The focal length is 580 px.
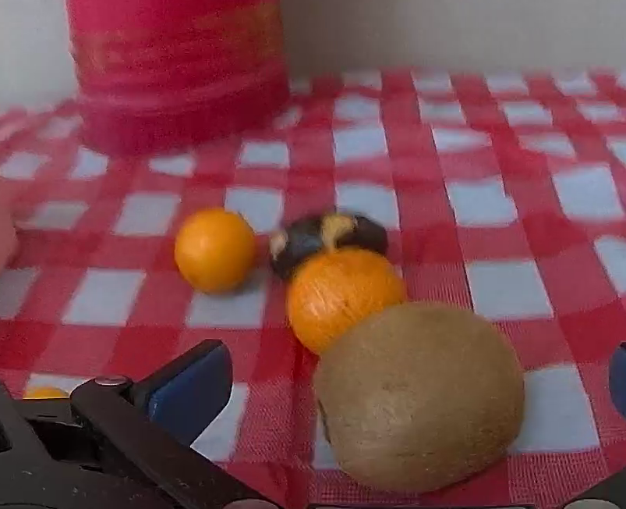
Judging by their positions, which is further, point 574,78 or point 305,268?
point 574,78

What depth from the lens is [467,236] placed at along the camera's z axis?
0.827 ft

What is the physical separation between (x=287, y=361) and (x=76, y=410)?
11.5 centimetres

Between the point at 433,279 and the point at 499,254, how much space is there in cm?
3.3

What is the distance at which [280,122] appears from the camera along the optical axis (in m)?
0.37

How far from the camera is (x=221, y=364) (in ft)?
0.45

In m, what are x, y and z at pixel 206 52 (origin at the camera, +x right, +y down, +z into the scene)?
(-0.065, -0.116, 0.325)

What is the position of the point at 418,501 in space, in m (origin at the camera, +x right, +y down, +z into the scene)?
(0.027, 0.069, 0.150)

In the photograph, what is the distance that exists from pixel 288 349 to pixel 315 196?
10.6cm

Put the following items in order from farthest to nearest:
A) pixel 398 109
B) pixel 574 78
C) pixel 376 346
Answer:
pixel 574 78, pixel 398 109, pixel 376 346

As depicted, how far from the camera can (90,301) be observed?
23.9cm

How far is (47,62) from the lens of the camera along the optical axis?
1.567ft

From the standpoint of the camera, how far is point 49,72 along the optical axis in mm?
483

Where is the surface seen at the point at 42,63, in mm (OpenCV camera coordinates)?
(-258, -166, 479)

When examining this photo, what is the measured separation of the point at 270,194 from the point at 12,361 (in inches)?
5.97

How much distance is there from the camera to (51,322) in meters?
0.23

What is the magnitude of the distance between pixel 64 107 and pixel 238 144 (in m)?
0.19

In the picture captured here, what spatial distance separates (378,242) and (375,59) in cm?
28.9

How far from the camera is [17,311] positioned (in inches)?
9.27

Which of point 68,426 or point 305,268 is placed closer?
point 68,426

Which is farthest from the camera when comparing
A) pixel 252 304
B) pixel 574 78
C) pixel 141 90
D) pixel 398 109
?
pixel 574 78

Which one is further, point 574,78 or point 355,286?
point 574,78

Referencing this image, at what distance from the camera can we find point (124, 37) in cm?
31.2
